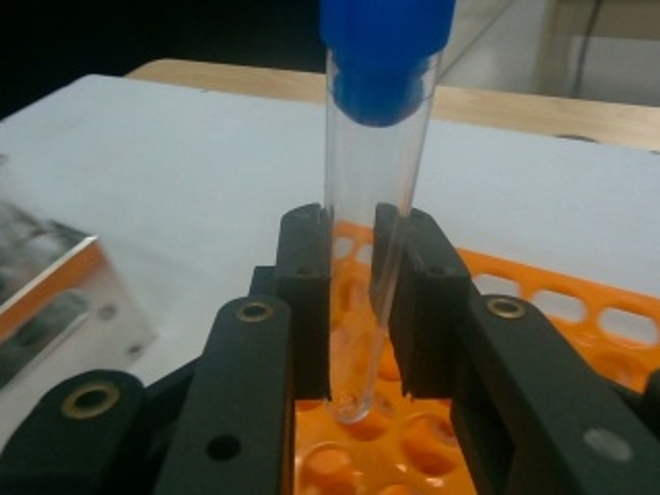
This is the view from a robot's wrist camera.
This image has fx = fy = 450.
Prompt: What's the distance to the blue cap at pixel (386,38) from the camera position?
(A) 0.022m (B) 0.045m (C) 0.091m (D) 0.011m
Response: (B) 0.045m

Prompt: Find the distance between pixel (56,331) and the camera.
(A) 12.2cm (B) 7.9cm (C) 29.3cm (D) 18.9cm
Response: (D) 18.9cm

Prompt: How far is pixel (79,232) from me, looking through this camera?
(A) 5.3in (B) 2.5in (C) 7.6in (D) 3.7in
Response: (C) 7.6in

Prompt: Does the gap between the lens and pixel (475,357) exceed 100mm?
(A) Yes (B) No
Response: (B) No

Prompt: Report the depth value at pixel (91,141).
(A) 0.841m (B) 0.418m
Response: (B) 0.418m

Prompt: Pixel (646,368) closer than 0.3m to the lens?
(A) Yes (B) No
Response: (A) Yes

